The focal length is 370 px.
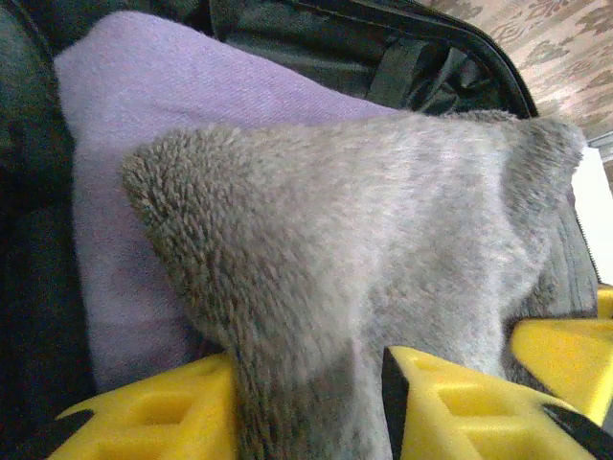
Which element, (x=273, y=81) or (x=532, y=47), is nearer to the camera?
(x=273, y=81)

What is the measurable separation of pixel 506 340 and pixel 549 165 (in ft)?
0.264

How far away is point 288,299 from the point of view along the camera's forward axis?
9.5 centimetres

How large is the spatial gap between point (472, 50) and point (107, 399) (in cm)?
29.2

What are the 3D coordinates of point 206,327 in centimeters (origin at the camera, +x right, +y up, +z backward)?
(-2.4, -2.2, -8.6)

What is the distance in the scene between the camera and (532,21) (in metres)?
0.282

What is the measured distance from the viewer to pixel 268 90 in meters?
0.143

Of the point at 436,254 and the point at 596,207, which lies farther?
the point at 596,207

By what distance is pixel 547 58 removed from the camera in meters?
0.342

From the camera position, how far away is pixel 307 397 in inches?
3.69

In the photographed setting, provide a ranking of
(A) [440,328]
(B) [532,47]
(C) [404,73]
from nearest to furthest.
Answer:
(A) [440,328] < (C) [404,73] < (B) [532,47]

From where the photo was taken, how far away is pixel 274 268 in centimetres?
9.6

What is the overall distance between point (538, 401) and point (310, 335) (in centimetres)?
5.1

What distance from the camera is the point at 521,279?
0.517ft

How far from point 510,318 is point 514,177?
62 millimetres

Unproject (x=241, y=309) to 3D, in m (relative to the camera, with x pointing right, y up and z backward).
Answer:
(-0.016, -0.019, -0.089)

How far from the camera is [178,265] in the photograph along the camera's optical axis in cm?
8.9

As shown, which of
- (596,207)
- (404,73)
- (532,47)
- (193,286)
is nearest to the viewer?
(193,286)

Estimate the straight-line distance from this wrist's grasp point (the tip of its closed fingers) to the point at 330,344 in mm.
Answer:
8

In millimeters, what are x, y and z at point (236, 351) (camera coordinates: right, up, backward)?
(-17, -28, -87)

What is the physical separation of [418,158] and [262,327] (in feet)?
0.290

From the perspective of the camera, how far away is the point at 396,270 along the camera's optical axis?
13.4cm

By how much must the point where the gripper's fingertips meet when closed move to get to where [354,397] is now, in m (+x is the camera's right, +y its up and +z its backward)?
(0.011, -0.012, -0.010)

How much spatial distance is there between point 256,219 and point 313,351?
37 mm

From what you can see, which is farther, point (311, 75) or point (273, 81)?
point (311, 75)

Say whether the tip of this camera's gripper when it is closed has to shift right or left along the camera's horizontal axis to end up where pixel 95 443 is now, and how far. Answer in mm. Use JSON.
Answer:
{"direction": "left", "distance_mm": 35}

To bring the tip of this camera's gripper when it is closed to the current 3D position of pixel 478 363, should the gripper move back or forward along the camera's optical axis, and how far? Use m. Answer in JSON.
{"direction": "forward", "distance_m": 0.044}
